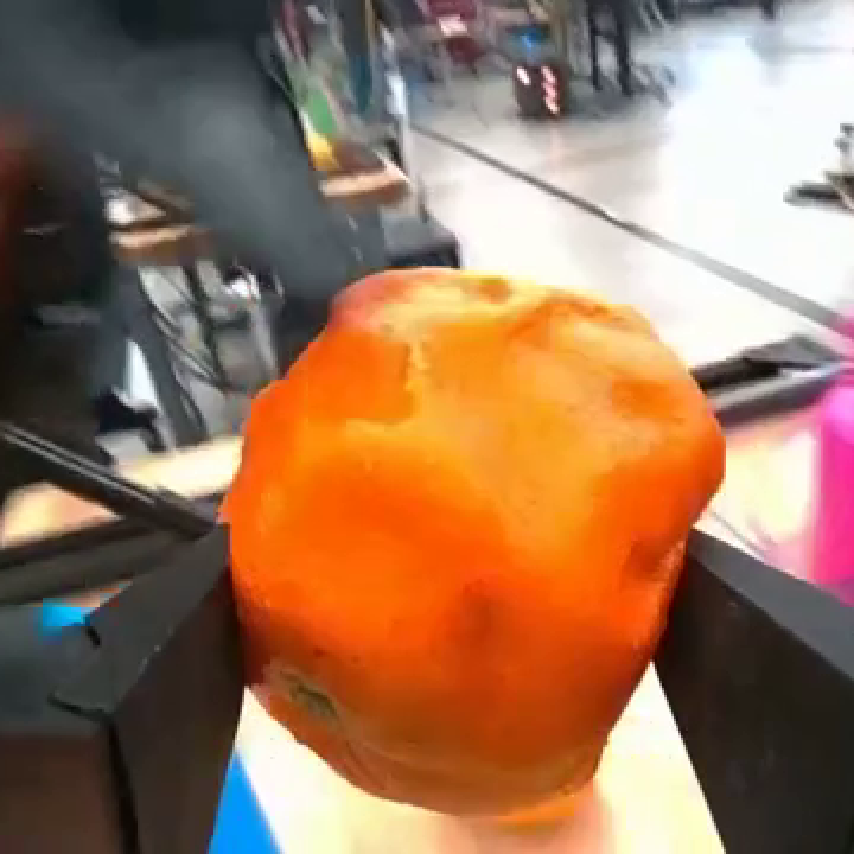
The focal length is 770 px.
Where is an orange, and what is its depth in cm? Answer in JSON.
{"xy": [461, 570], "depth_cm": 7.9}
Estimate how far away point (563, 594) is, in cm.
7.9
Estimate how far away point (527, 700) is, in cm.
8.2
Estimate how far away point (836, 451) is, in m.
0.349
